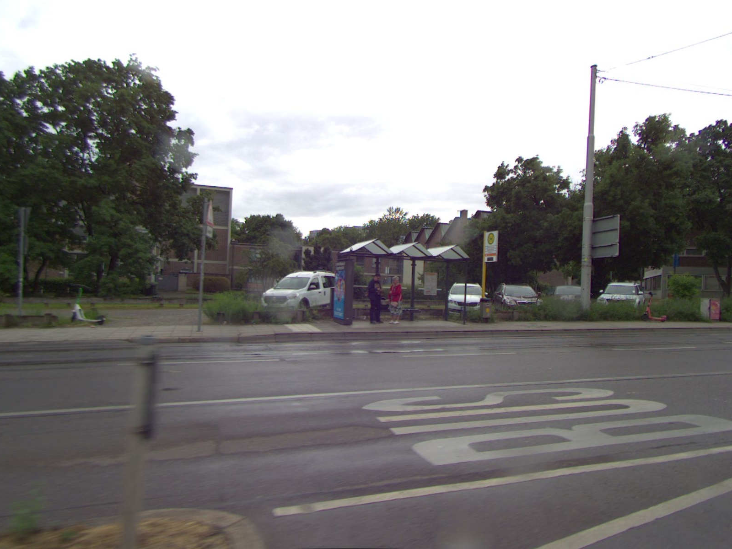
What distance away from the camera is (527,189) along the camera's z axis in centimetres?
3624

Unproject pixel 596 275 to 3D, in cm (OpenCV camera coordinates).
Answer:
(1889, 5, 3761)

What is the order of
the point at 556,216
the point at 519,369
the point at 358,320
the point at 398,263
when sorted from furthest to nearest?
the point at 398,263 > the point at 556,216 > the point at 358,320 > the point at 519,369

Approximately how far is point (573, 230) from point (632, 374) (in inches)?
1047

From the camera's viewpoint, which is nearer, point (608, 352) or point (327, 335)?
point (608, 352)

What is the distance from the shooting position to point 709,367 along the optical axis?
29.1ft

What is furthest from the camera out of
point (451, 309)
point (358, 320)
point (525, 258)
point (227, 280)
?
point (227, 280)

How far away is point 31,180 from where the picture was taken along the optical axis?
30.9 meters

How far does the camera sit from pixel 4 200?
28.5 m

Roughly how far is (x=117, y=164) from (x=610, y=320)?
34910mm

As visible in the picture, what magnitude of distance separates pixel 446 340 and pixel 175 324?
813 cm

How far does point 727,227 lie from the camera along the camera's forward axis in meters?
44.3

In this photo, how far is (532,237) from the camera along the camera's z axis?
127ft

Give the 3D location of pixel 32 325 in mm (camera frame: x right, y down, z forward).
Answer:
(-9548, 1390, 12609)

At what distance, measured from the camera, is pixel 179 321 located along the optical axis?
1455 cm

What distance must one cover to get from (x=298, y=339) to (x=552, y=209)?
3243 cm

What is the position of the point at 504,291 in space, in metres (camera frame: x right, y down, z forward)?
(6.37, 0.75, 20.99)

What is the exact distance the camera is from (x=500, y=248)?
4064 centimetres

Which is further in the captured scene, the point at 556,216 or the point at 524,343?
the point at 556,216

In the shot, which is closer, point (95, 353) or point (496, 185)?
point (95, 353)

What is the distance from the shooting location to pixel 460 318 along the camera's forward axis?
57.4 ft

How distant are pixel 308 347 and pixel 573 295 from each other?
1395 cm

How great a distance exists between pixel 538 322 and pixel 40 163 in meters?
32.0
